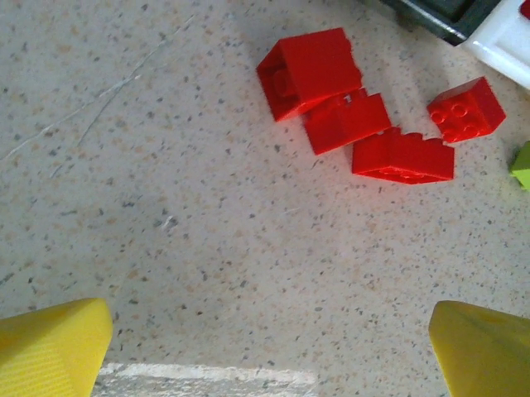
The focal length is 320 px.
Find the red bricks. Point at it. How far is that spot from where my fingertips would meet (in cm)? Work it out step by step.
Where the fingertips would meet: at (269, 316), depth ≈ 9.3 cm
Red bricks: at (348, 124), depth ≈ 15.8 cm
Forward = object depth - fingertip depth = 15.8 - 9.3 = 6.5 cm
Right of the fingertips ≈ 4.0 cm
Down from the fingertips ≈ -7.0 cm
Straight-line distance = √(forward² + right² + down²) = √(6.5² + 4.0² + (-7.0)²) = 10.4 cm
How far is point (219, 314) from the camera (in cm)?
16.0
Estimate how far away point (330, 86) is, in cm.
15.5
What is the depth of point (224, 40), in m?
0.170
